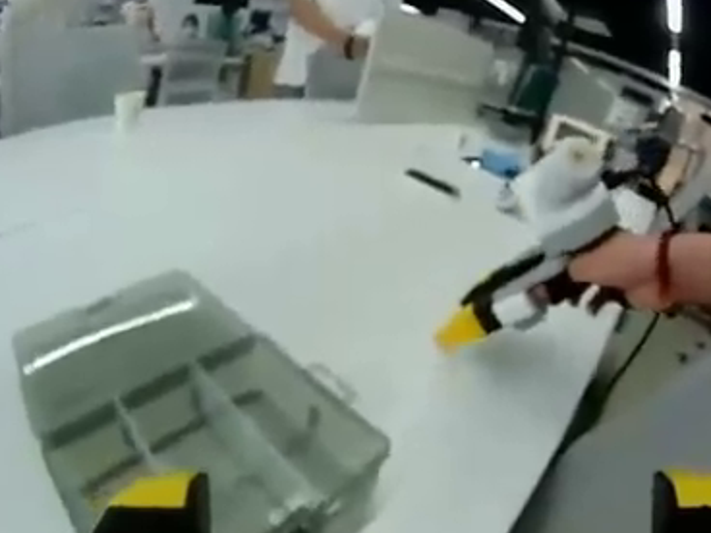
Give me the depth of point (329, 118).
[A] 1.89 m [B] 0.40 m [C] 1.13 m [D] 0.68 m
C
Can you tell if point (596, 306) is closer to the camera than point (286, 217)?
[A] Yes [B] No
A
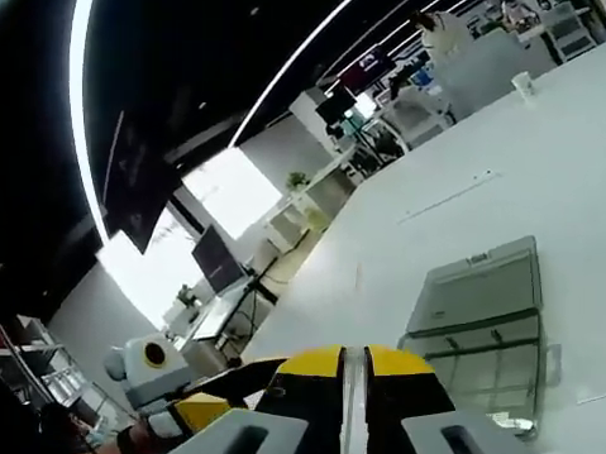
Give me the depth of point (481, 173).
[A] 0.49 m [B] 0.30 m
A
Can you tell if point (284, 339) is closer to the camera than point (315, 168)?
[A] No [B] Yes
B
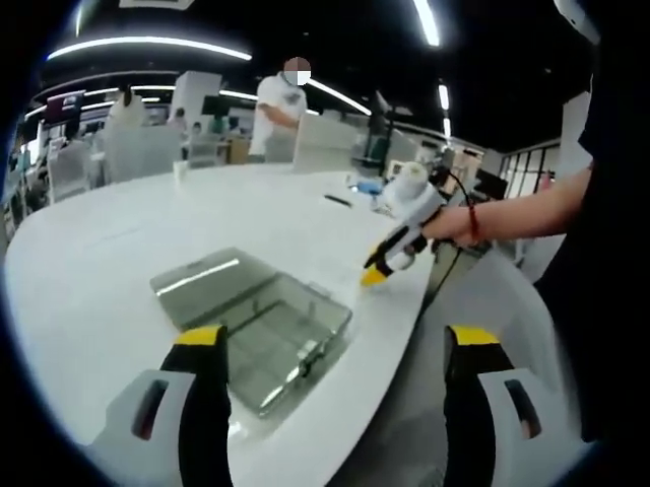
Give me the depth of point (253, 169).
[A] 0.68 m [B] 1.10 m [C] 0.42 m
B
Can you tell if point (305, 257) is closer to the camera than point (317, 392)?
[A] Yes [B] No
B
